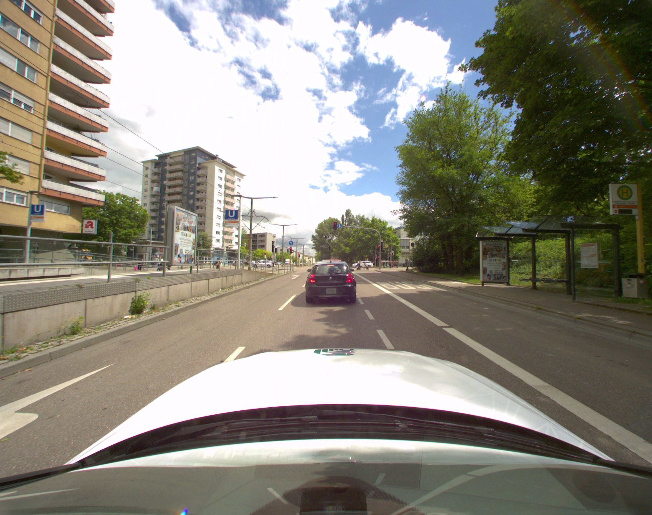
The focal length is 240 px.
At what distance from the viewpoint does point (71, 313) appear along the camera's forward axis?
458 cm

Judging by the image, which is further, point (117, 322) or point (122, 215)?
point (122, 215)

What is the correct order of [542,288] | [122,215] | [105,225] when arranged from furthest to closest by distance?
[122,215] → [105,225] → [542,288]

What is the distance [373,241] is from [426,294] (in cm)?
5057

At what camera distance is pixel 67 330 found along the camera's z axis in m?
4.49

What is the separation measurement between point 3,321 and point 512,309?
10.6 metres

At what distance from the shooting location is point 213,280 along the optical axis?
10.1 meters

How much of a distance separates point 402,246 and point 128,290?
6410cm

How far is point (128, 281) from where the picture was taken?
593 cm

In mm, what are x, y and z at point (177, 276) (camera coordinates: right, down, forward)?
(-4875, 652, 7782)

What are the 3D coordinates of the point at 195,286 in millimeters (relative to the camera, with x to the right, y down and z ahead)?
(-4841, 1084, 8714)

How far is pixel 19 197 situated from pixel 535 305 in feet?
120

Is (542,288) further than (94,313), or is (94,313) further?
(542,288)

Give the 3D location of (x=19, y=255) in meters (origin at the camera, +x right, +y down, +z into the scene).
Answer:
(-28.24, -0.10, 22.12)

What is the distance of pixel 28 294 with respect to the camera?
3.89 meters

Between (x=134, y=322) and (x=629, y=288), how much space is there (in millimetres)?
13065

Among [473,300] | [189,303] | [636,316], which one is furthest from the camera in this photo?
[473,300]

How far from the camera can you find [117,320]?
5452mm

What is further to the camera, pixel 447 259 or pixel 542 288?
pixel 447 259

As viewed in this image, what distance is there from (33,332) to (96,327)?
3.11 feet

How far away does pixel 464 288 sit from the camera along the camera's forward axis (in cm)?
1065

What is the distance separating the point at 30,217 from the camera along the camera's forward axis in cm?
2172

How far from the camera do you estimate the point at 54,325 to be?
4285 mm
